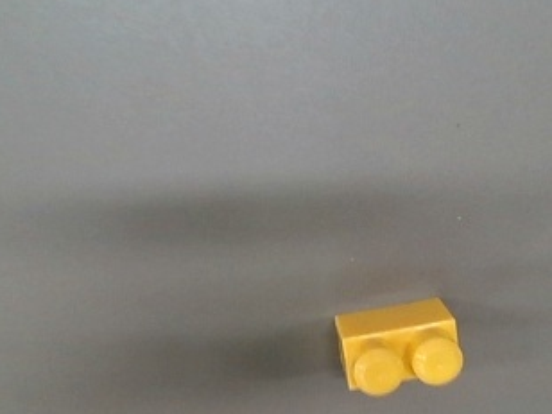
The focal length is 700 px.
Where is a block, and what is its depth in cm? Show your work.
Location: (396, 345)
Opposite edges: (341, 359), (457, 337)
Size in pixels = √((457 − 341)² + (359 − 337)²) = 118 px
True size ≈ 6.3 cm
Distance from the camera = focal length × true size ÷ size in pixels = 700 × 6.3 ÷ 118 = 37.4 cm
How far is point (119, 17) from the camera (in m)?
0.362
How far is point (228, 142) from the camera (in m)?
0.381
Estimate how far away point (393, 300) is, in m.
0.407
